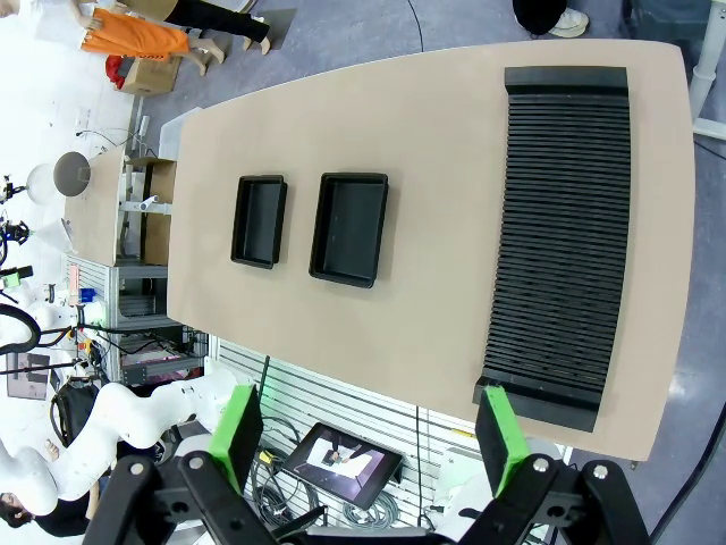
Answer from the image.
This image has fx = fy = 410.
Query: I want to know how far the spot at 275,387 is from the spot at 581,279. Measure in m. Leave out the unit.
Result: 0.820
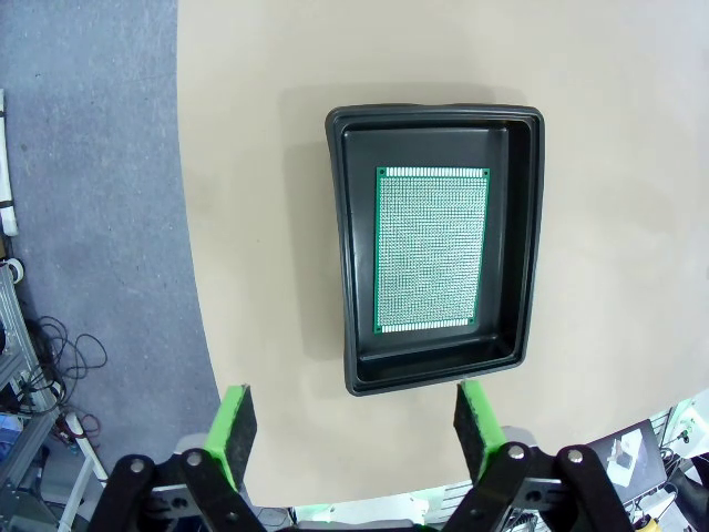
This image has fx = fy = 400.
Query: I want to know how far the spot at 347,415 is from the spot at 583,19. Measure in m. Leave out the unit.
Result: 0.374
